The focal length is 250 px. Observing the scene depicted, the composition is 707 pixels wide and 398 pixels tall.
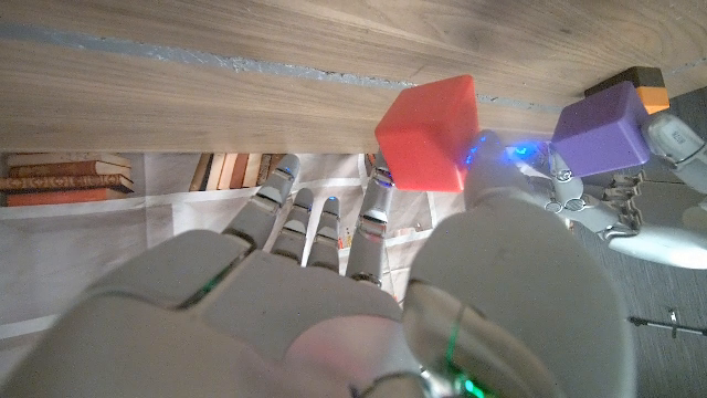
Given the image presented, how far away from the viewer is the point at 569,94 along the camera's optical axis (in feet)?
1.487

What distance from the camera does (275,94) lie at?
0.309 metres

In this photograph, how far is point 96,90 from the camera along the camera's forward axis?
0.829ft

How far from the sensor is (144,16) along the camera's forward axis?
186 mm

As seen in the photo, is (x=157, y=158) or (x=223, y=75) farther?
(x=157, y=158)

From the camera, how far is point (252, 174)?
0.494m

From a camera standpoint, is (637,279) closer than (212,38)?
No

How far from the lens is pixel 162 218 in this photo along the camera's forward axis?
415 mm

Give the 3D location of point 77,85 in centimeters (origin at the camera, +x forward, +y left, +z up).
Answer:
(24.4, 27.6, 11.1)

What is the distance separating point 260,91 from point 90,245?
1.160 feet

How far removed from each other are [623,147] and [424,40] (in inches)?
7.48

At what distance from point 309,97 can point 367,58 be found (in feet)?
0.313

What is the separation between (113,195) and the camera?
396mm

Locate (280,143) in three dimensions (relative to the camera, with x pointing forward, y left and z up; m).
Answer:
(0.461, 0.145, 0.111)

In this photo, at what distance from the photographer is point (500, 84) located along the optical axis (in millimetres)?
375

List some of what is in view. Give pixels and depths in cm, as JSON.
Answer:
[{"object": "red block", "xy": [429, 132], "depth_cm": 11.2}, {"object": "purple block", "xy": [602, 126], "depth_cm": 16.6}]

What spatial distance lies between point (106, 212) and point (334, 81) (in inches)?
15.99

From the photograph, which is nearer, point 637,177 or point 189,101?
point 637,177
